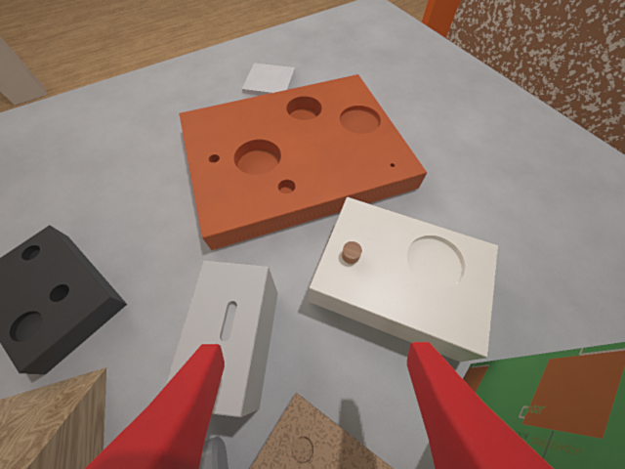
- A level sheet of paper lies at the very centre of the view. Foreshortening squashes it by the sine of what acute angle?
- approximately 62°
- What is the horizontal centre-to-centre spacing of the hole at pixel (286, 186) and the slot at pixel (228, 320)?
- approximately 12 centimeters
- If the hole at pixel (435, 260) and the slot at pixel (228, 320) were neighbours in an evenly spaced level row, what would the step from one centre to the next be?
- approximately 13 centimeters
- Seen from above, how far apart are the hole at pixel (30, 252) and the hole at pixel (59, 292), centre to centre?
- approximately 4 centimeters
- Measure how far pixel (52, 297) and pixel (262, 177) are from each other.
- approximately 17 centimeters
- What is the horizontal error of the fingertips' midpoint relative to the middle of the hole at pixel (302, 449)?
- approximately 4 centimeters
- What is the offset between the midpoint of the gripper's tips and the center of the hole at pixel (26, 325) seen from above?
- approximately 19 centimeters
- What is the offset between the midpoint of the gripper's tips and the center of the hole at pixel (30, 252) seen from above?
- approximately 22 centimeters
